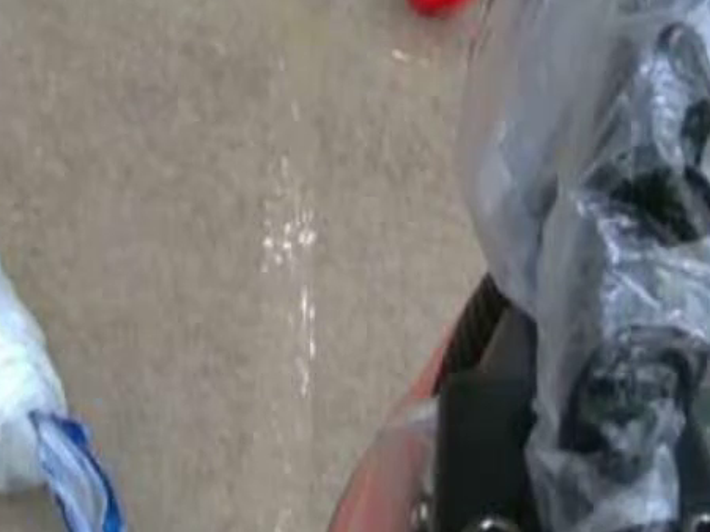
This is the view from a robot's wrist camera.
Query: Depth-wise, how much farther is point (392, 2) than point (99, 424)? Tell me briefly.
Result: It's 23.8 cm farther away.
Query: Point (292, 432) and point (318, 189): which one is nearer to the camera? Tell me briefly.
Result: Should be point (292, 432).
Query: I want to know how far point (177, 458) is from the camera. Tell me briefly.
Result: 54.2 cm, roughly.
